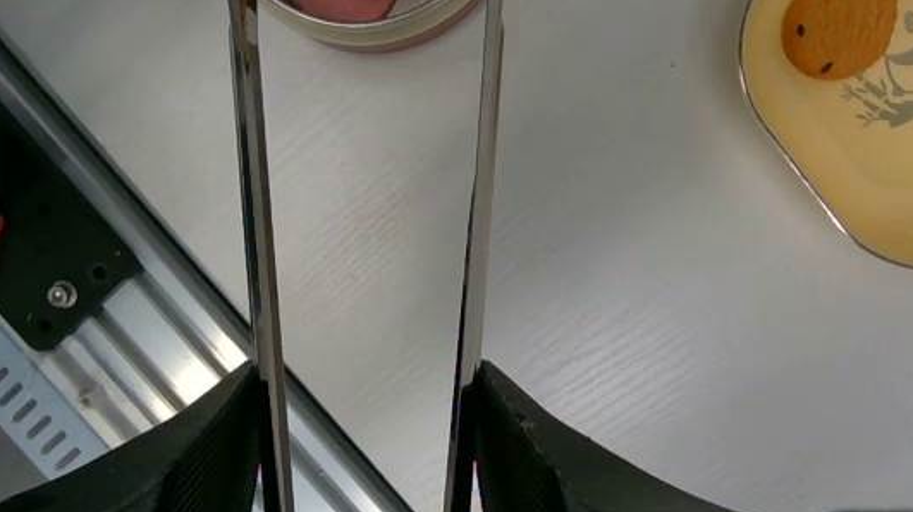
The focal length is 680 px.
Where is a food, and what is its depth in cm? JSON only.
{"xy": [841, 14], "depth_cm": 25.8}
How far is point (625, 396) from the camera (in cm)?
30.6
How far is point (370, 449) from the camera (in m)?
0.326
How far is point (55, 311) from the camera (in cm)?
32.5
